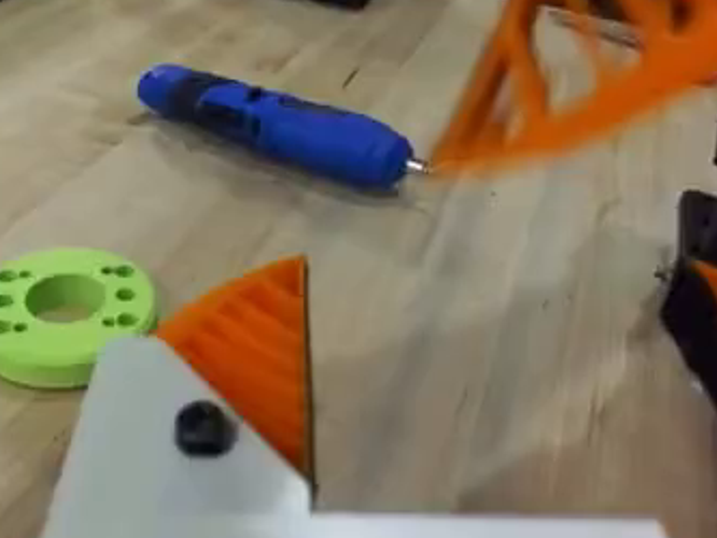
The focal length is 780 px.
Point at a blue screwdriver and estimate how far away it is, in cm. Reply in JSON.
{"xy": [272, 130], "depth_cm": 53.7}
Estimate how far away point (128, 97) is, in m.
0.615
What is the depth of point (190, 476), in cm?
12.6
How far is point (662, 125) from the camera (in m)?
0.685
